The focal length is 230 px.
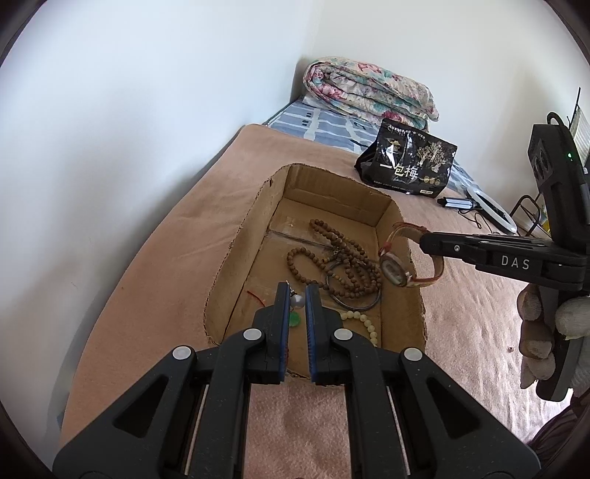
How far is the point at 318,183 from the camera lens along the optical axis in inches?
12.81

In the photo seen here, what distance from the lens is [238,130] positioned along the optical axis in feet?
1.663

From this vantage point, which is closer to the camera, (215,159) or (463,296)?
(463,296)

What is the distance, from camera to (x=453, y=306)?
0.261 m

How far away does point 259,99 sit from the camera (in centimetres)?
57.2

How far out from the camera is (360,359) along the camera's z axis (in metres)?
0.064

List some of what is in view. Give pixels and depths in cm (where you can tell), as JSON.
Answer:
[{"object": "wristwatch", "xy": [394, 271], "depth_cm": 16.0}, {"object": "silver pearl earring", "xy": [297, 300]}, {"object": "folded floral quilt", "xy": [368, 88], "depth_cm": 93.0}, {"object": "dark metal bangle", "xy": [354, 304]}, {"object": "shallow cardboard box", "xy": [332, 180], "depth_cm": 31.9}, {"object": "red cord", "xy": [294, 318]}]

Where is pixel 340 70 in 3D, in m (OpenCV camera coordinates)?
(0.216, -0.773, 0.870)

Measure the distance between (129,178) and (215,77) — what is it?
0.234 m

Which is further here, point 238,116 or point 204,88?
point 238,116

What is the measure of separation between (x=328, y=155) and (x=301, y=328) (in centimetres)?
42.8

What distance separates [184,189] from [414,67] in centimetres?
165.6

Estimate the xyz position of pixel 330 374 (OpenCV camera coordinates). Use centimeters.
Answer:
(1.1, 4.7, 6.4)

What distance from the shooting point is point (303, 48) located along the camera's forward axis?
0.871 meters

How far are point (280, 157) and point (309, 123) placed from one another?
415mm

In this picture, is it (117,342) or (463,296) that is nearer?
(117,342)

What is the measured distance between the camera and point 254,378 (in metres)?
0.064

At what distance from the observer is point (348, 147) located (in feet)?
2.083
